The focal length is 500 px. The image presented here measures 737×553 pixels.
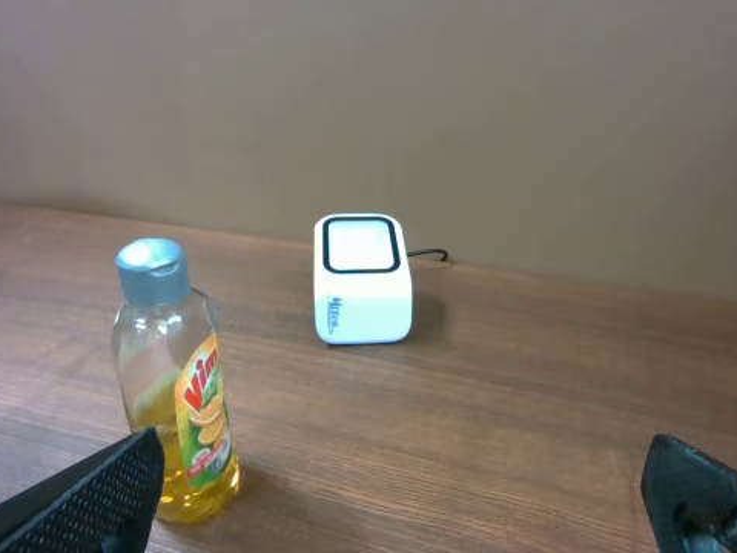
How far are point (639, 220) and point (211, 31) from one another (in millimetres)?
548

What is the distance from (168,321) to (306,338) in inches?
9.03

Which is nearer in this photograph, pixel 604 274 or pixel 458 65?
pixel 458 65

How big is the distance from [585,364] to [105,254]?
58.0cm

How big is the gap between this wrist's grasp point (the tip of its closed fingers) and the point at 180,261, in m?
0.188

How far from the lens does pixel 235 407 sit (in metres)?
0.387

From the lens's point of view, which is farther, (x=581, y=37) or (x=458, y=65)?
(x=458, y=65)

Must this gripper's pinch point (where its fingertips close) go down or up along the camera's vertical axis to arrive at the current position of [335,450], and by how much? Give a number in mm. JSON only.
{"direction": "down", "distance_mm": 86}

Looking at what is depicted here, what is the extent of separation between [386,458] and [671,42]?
463mm

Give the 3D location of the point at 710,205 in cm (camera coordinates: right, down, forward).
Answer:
(36.6, -7.6, 50.5)

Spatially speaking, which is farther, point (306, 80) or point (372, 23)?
point (306, 80)

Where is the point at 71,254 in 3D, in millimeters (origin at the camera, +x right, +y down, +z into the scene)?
(-372, -28, 651)

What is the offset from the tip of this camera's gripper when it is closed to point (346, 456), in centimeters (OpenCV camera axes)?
(-2.1, 8.8, 24.5)

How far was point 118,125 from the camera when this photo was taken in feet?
2.331

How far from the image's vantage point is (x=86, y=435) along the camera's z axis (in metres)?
0.362

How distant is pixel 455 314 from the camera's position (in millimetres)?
515

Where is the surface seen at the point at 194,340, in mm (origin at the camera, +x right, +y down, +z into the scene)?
(-88, 33, 260)

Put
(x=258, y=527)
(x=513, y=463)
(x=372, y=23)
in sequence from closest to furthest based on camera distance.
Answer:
(x=258, y=527), (x=513, y=463), (x=372, y=23)

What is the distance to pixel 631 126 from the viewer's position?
49.9cm

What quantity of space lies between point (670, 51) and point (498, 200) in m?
0.225

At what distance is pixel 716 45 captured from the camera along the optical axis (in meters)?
0.445

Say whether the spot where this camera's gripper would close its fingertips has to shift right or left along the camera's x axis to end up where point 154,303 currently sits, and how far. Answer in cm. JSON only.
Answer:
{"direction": "left", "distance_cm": 10.9}

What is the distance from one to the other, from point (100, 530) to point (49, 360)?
432 millimetres

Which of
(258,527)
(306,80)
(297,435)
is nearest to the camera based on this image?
(258,527)

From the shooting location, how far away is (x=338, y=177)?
2.085 ft

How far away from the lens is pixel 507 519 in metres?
0.293

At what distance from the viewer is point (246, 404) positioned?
39.1 centimetres
